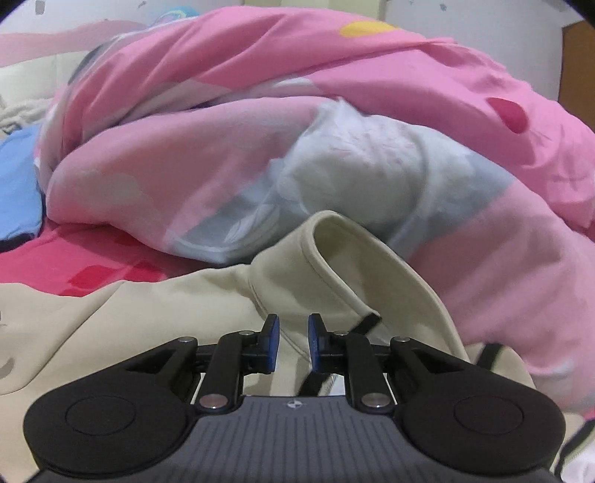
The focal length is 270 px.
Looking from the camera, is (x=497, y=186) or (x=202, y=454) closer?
(x=202, y=454)

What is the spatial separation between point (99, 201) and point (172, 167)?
109 millimetres

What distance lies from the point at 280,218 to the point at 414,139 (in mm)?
104

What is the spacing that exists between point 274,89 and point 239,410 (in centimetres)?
21.7

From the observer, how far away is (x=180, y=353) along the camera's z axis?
3.08 inches

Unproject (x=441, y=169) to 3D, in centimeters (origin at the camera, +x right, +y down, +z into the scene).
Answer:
(8.7, -5.0, 14.3)

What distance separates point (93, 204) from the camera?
0.238m

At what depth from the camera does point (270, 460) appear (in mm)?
41

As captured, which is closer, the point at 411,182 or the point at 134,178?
the point at 411,182

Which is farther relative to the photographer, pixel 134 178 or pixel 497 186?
pixel 134 178

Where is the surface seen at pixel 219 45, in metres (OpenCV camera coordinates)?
(-0.067, -0.182, 0.187)

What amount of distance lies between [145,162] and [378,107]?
195 millimetres

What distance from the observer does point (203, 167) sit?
0.658 ft

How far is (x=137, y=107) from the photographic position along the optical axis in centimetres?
21.5

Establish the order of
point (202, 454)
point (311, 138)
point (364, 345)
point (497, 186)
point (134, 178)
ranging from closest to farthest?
1. point (202, 454)
2. point (364, 345)
3. point (497, 186)
4. point (311, 138)
5. point (134, 178)

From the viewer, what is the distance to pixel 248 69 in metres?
0.194

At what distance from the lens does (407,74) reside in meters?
0.174

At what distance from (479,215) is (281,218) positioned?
0.422ft

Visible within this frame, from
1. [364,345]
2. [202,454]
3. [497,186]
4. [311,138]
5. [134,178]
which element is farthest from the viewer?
[134,178]

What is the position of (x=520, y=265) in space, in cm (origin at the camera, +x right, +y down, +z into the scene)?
(14.1, 0.8, 13.2)

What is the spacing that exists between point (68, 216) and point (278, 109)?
296 millimetres

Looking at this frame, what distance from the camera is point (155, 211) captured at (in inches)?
8.88

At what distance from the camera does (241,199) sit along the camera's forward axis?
19.7cm
